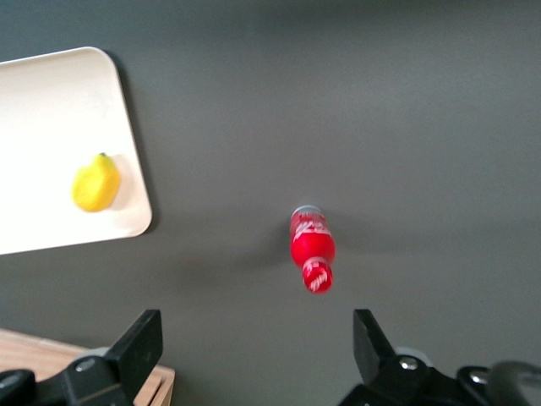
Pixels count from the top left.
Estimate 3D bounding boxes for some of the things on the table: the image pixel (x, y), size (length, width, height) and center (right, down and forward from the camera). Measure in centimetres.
- red soda bottle: [312, 245], [4.3, 4.2, 17.9], [4.6, 3.6, 37.8] cm

